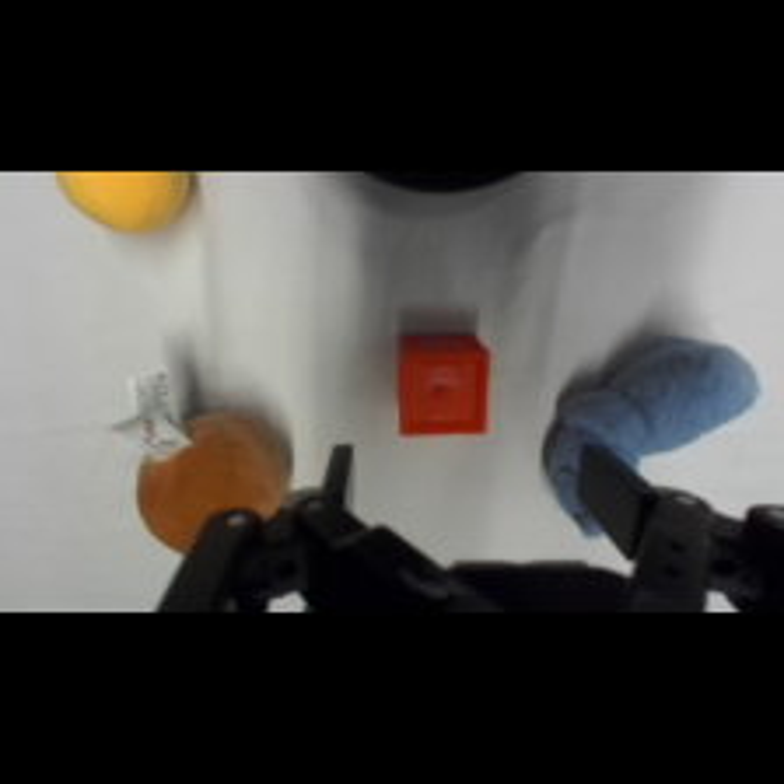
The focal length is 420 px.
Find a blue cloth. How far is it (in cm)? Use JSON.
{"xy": [652, 418], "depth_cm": 26.8}
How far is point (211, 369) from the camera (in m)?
0.322
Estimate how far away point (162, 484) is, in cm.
26.8
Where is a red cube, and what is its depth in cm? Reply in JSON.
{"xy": [442, 383], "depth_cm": 27.2}
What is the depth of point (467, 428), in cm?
28.3
